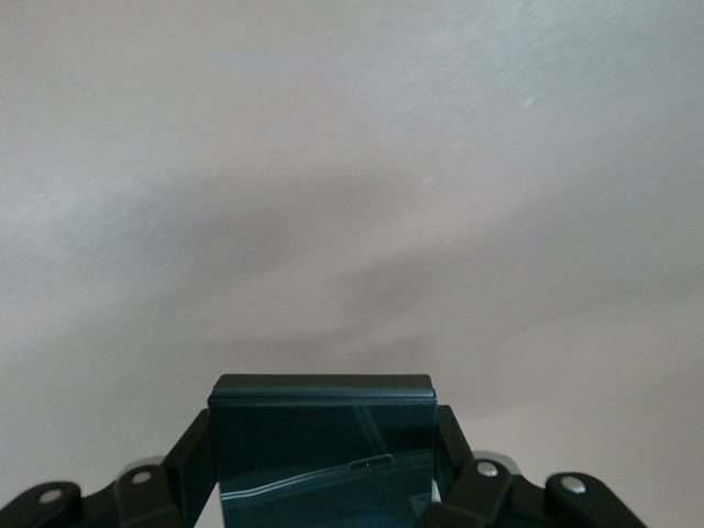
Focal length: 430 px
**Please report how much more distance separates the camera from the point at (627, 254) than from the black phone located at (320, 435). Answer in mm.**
84

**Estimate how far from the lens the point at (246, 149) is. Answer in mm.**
194

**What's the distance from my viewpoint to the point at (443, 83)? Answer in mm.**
188

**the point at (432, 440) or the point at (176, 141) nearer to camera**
point at (432, 440)

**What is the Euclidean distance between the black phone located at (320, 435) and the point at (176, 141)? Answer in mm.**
144

